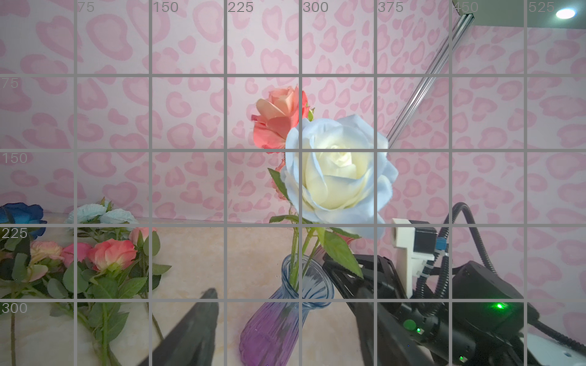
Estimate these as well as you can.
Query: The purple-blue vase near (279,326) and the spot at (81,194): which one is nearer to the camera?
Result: The purple-blue vase near (279,326) is the nearer one.
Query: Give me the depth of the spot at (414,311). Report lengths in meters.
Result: I'd say 0.261 metres.
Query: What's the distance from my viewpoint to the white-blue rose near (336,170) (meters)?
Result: 0.148 metres from the camera.
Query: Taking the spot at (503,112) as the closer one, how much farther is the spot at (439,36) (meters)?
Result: That's about 0.115 metres.
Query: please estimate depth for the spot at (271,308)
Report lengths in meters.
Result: About 0.362 metres.
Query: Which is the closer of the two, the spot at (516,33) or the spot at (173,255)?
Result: The spot at (173,255), by the look of it.
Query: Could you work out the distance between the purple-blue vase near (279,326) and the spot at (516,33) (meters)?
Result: Roughly 1.054 metres.
